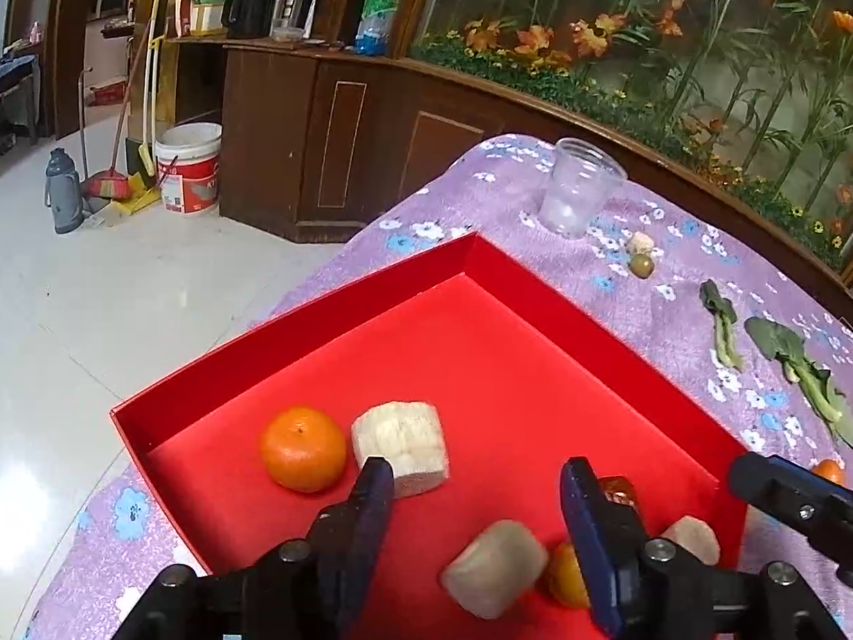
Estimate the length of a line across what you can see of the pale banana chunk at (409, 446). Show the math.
True span ≈ 3.5 cm
Edges: (356, 460), (444, 438)
Apparent span = √((444 - 356)² + (460 - 438)²) = 91 px
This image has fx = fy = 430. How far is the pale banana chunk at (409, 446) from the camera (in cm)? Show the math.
Distance = focal length · true span / apparent span = 430 · 3.5 / 91 = 16.5 cm
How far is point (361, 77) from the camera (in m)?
1.128
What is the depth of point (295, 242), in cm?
147.7
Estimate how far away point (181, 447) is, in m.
0.142
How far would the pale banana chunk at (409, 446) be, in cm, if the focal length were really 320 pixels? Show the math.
Distance = focal length · true span / apparent span = 320 · 3.5 / 91 = 12.3 cm
